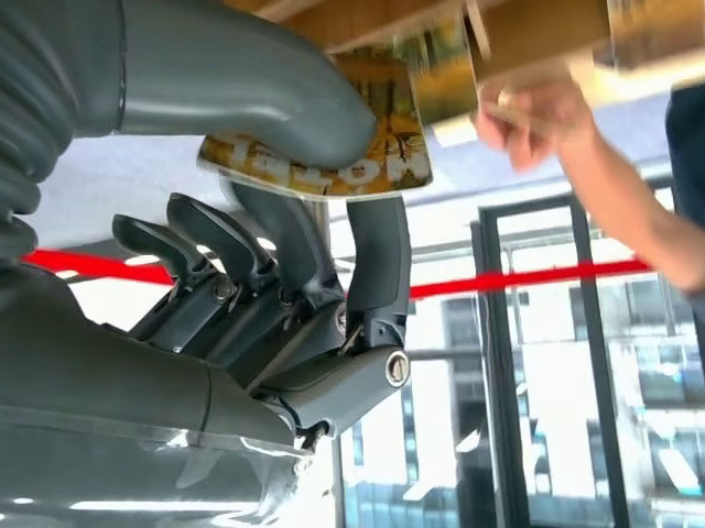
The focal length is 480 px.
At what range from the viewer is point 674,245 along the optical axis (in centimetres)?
54.7

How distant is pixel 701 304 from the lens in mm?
552

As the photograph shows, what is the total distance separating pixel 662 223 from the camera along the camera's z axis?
1.791ft

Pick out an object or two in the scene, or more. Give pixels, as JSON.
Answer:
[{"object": "yellow card", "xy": [388, 154]}]

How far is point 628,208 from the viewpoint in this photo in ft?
1.771

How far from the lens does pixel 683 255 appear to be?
0.547m

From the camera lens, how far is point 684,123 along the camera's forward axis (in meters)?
0.655

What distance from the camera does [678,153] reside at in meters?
0.668

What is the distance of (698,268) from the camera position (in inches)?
21.44
